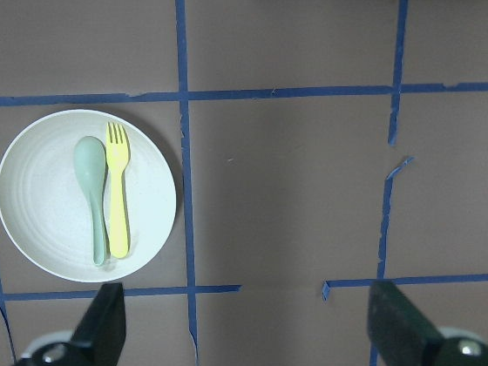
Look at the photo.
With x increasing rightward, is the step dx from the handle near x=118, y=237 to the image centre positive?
Yes.
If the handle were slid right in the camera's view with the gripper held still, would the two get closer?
Yes.
